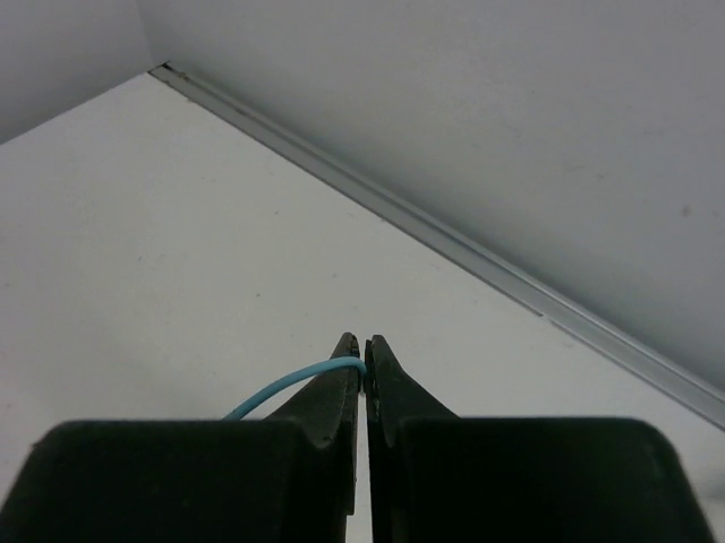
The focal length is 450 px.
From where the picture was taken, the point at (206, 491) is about 30 millimeters away.
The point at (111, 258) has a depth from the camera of 453 millimeters.
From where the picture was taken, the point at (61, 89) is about 647 millimeters away.
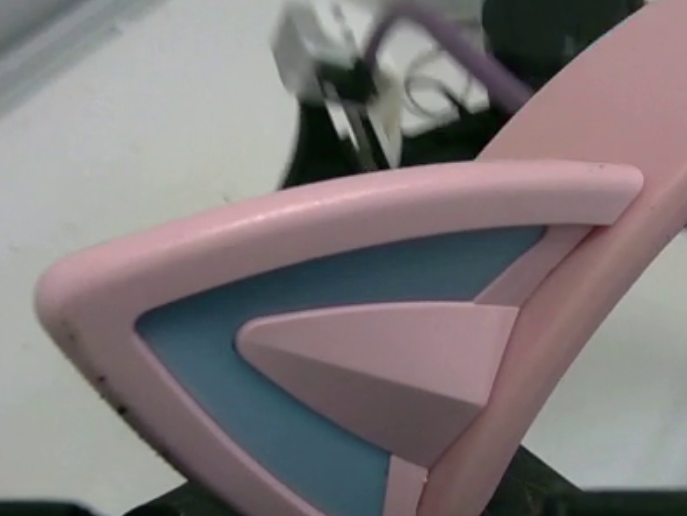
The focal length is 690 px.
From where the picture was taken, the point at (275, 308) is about 64 millimeters away.
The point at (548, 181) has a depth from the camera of 64 millimeters.
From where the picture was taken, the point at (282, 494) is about 68 millimeters away.
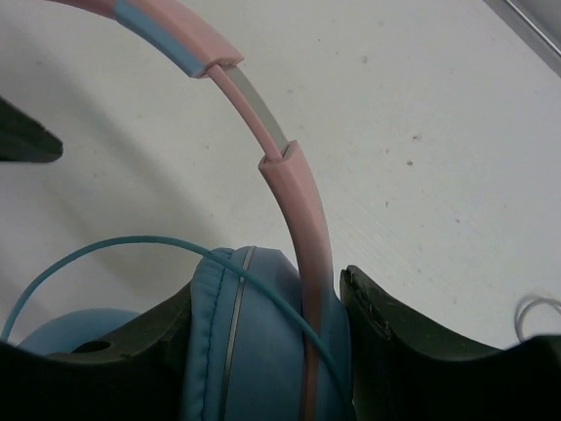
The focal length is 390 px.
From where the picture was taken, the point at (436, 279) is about 340 millimeters away.
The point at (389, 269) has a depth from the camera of 333 millimeters.
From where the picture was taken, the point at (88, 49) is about 313 millimeters away.
